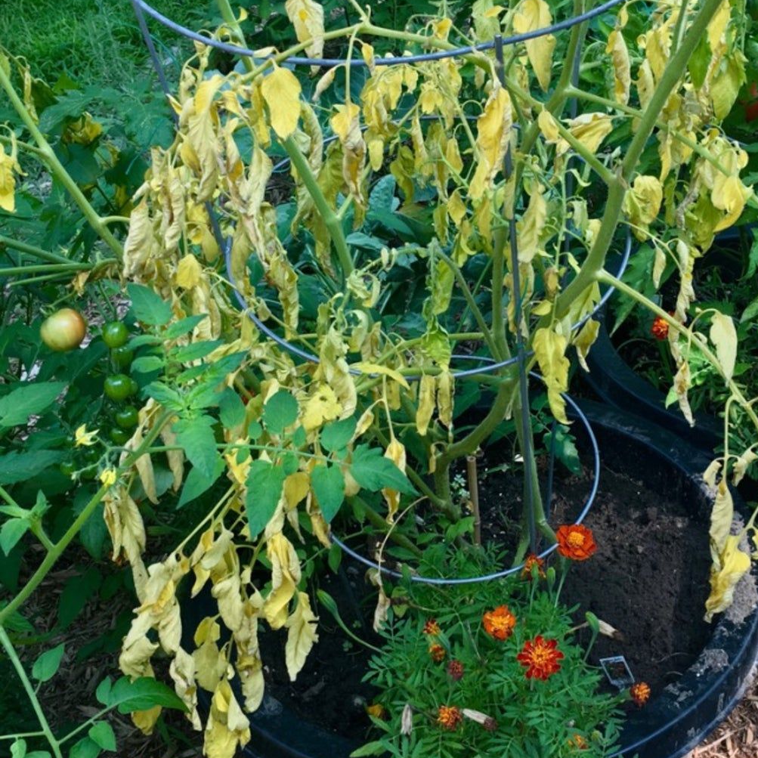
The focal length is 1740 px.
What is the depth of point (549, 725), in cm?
132.1
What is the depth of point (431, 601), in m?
1.46
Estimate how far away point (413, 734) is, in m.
1.36
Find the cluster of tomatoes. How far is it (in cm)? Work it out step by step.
Position in the image: (120, 362)
Endpoints: (64, 309), (138, 420)
Span in the image = √((138 − 64)² + (420 − 309)²) = 133 px
Real span ≈ 11.0 cm
Depth = focal length × real span / span in the image = 1740 × 11.0 / 133 = 143.9 cm
